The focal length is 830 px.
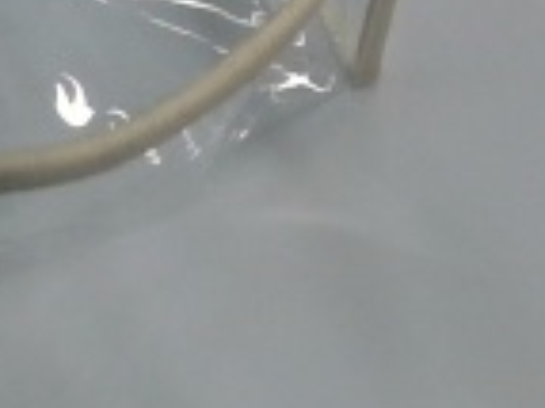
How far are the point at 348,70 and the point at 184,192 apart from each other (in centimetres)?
8.1

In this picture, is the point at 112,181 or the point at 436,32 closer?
the point at 112,181

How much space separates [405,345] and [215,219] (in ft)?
0.27

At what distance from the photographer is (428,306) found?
30.9 cm

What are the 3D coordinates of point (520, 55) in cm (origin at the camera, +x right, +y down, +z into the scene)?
(9.7, -5.9, 34.1)

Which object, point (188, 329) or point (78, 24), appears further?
point (78, 24)

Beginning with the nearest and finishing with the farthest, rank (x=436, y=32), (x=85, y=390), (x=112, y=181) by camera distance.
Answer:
(x=85, y=390) < (x=112, y=181) < (x=436, y=32)

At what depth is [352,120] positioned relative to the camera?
1.064 ft

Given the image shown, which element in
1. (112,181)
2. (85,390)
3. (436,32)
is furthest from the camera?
(436,32)

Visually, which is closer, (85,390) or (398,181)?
(85,390)

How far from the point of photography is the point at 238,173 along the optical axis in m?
0.31

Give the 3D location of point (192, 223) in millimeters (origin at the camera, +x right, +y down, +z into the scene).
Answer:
(-30, 7, 305)

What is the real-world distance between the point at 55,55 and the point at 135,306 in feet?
0.34

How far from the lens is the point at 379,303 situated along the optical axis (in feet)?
1.01

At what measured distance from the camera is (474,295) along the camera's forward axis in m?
0.31

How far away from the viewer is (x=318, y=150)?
1.047ft

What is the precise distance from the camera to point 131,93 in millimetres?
315

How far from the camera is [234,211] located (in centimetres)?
30.8

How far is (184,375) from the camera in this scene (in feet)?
0.95

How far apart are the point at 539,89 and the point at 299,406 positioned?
0.16 m

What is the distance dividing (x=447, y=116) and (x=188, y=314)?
0.13 m

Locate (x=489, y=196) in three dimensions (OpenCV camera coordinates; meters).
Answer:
(0.080, -0.003, 0.323)
